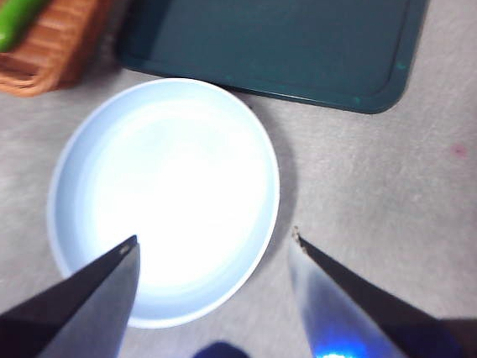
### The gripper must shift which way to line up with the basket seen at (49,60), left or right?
From what I can see, left.

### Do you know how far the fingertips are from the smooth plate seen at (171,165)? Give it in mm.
Around 217 mm, I'd say.

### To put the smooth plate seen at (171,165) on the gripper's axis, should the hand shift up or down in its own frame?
Go down.

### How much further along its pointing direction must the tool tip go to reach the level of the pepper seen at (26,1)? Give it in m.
The pepper seen at (26,1) is 0.320 m ahead.

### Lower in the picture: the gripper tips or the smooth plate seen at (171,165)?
The gripper tips are lower in the picture.

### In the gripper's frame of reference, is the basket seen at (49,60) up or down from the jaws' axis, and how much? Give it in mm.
In the gripper's frame, the vertical correction needed to align with the basket seen at (49,60) is 45 mm up.

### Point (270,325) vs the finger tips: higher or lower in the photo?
Point (270,325) is lower in the photo.

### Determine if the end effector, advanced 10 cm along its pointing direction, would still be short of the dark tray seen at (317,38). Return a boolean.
true

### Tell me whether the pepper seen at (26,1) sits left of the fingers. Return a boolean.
true

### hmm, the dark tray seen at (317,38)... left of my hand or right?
For the dark tray seen at (317,38), it's right.

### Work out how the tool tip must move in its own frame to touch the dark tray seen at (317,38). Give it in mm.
It's 86 mm right, 61 mm up and 234 mm forward.

